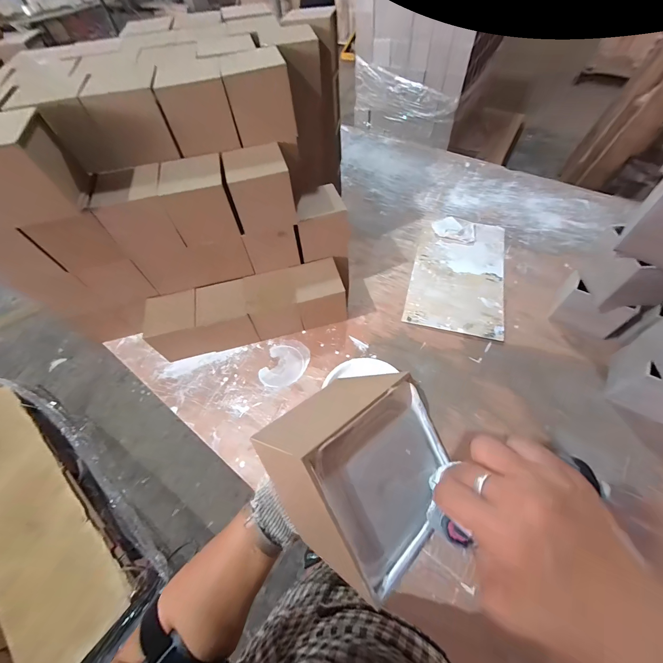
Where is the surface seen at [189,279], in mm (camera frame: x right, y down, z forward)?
(-317, -115, 658)

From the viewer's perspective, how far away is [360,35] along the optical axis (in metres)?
1.638

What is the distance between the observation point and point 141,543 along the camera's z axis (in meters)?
1.091

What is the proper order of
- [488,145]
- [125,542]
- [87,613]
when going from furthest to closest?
[488,145], [125,542], [87,613]

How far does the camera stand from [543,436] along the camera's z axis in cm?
55.4

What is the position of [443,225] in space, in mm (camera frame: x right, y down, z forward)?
(332, -313, 870)

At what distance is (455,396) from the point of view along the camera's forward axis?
60.6cm

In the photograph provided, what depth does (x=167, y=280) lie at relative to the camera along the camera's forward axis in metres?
0.648

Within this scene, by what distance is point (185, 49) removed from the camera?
1.783 ft

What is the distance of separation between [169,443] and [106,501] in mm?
299

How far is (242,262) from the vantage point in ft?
2.153

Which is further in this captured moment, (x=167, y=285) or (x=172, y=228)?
(x=167, y=285)

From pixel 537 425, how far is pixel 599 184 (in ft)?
3.999

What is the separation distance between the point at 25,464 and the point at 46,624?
64.2cm

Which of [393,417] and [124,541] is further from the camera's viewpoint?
[124,541]

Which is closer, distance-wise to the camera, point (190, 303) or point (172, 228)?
point (172, 228)

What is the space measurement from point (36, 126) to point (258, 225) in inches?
13.67

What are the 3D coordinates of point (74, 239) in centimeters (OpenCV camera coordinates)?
(-48.9, -17.4, 55.9)

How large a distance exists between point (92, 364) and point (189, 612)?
181.5cm

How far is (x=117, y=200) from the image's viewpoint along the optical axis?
484mm

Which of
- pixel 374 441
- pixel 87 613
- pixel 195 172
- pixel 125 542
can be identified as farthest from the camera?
pixel 125 542

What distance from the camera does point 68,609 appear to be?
91.8cm

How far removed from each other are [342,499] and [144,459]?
4.663 ft
